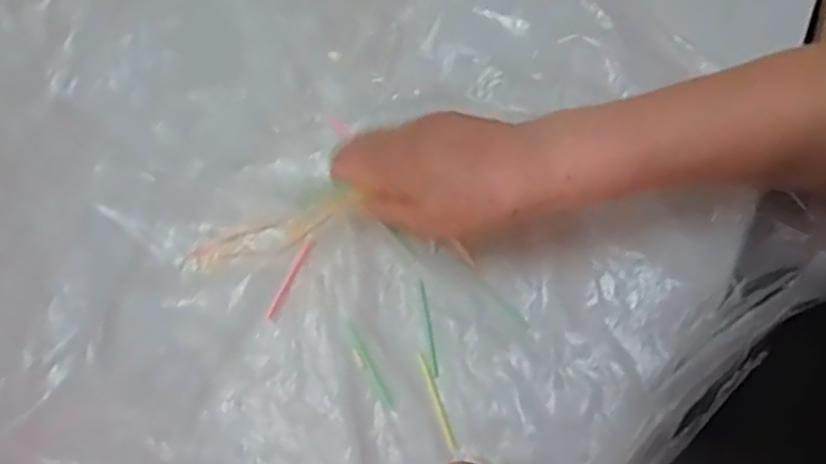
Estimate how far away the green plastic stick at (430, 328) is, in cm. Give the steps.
Endpoints: (421, 280), (436, 377)
Actual span ≈ 6.5 cm
Span in the image = √((436 - 421)² + (377 - 280)²) = 98 px
Focal length ≈ 630 px
Distance = focal length × actual span / span in the image = 630 × 6.5 / 98 = 41.8 cm
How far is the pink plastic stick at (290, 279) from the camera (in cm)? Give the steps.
Endpoints: (310, 239), (268, 319)
Actual span ≈ 6.1 cm
Span in the image = √((310 - 268)² + (319 - 239)²) = 90 px
Distance = focal length × actual span / span in the image = 630 × 6.1 / 90 = 42.7 cm
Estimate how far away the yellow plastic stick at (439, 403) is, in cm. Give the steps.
Endpoints: (420, 353), (454, 453)
Actual span ≈ 6.8 cm
Span in the image = √((454 - 420)² + (453 - 353)²) = 106 px
Distance = focal length × actual span / span in the image = 630 × 6.8 / 106 = 40.4 cm
